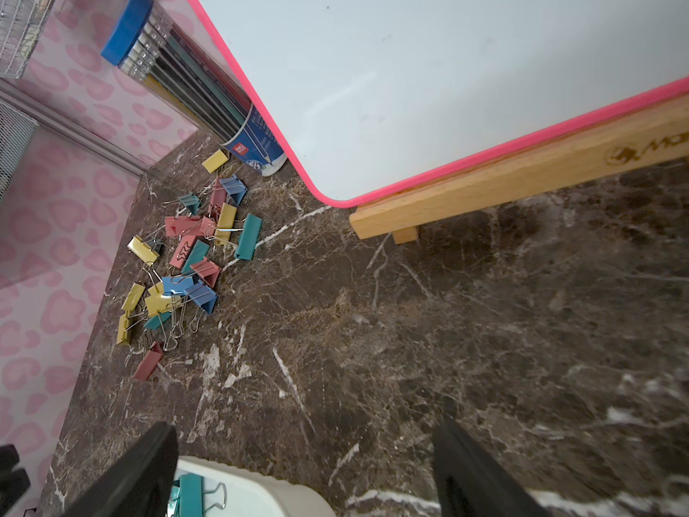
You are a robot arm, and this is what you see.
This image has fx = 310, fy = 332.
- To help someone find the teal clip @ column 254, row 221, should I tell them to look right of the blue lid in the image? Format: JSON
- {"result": "yes"}
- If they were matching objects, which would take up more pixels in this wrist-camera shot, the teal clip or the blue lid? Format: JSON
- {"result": "the blue lid"}
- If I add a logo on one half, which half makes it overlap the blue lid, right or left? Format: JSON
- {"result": "left"}
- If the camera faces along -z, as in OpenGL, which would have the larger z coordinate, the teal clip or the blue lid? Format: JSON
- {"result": "the blue lid"}
